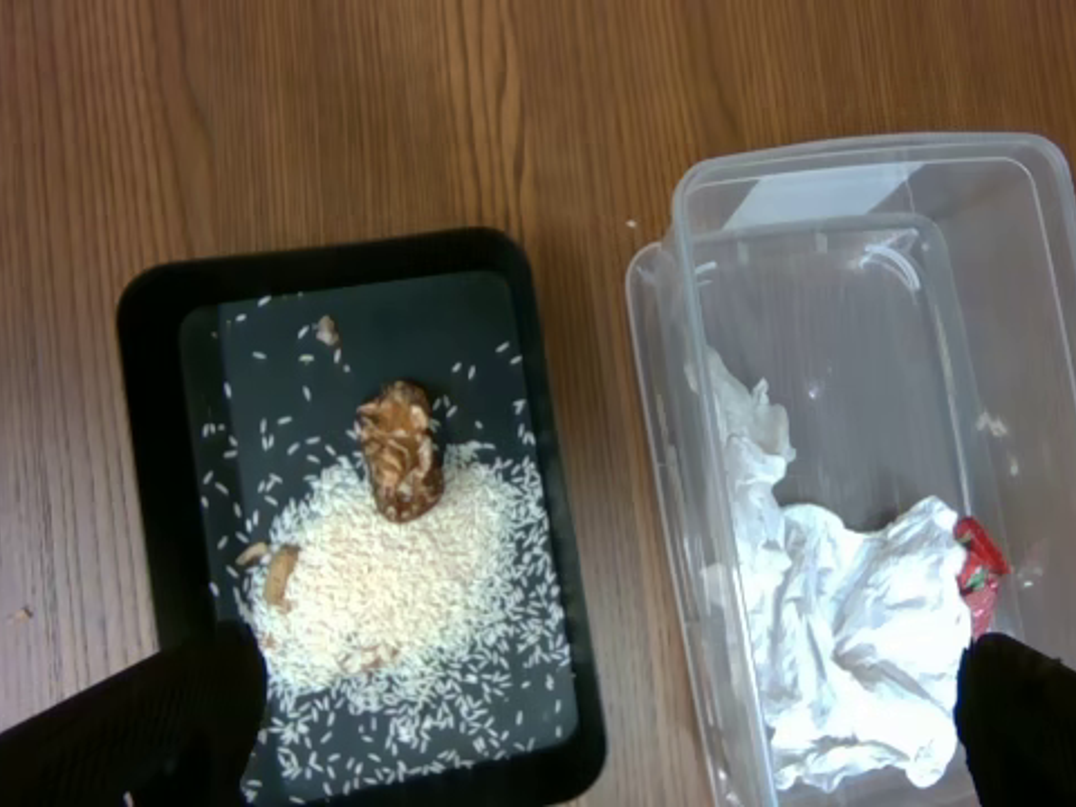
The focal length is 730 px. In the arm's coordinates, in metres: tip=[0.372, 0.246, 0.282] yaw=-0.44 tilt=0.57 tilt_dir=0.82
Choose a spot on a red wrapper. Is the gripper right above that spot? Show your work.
Red wrapper: at (982, 557)
Where the gripper would land: (508, 514)
Error right in the picture ≈ 0.232 m
Error up in the picture ≈ -0.019 m
Picture right, in the arm's axes = (cos(yaw), sin(yaw)) = (cos(-0.44), sin(-0.44)) = (0.905, -0.426)
Picture up, in the arm's axes = (-sin(yaw), cos(yaw)) = (0.426, 0.905)
Move = error right × picture right + error up × picture up = 0.232 × (0.905, -0.426) + (-0.019) × (0.426, 0.905) = (0.202, -0.116) m
New position = tip + move = (0.372, 0.246) + (0.202, -0.116) = (0.574, 0.130) m
Length of the move = √(0.202² + (-0.116)²) = 0.233 m
Lined up (within 0.02 m)? 0.233 ≥ 0.02, so no
